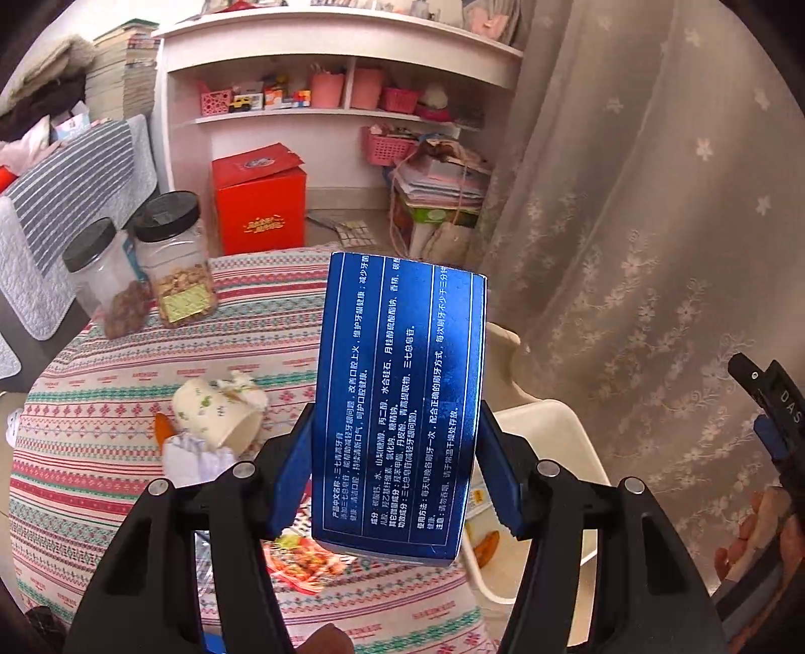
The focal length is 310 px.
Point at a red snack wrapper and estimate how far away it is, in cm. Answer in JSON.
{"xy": [301, 553], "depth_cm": 16.4}
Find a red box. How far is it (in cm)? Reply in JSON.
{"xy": [259, 202], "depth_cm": 72.8}
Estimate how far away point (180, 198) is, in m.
0.29
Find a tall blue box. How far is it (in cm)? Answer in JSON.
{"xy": [402, 398], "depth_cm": 10.4}
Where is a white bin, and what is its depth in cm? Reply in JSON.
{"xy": [553, 433], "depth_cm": 39.8}
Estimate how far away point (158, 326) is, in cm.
34.9
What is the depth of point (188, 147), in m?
0.63
